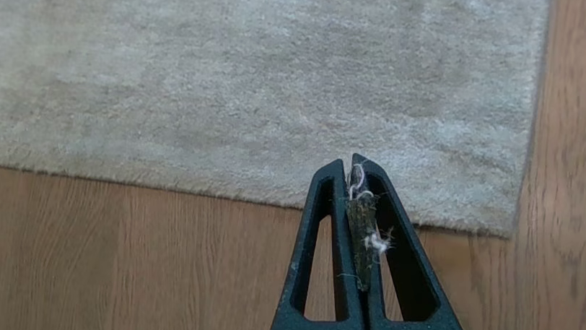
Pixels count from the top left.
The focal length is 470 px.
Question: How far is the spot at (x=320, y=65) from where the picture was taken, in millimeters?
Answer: 593

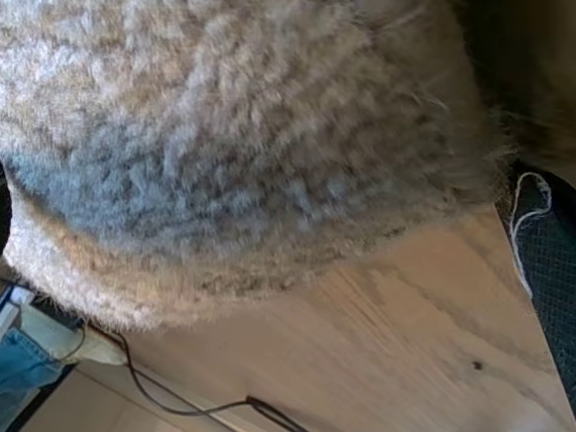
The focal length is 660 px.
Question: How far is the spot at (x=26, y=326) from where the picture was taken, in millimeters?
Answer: 1449

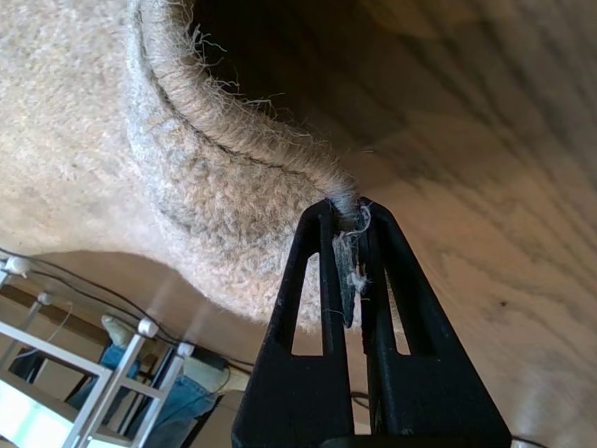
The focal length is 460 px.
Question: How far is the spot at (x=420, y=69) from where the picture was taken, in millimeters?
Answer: 176

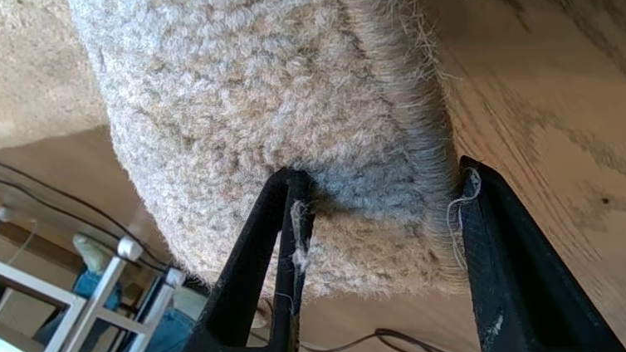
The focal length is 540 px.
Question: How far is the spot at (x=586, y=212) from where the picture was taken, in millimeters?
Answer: 301

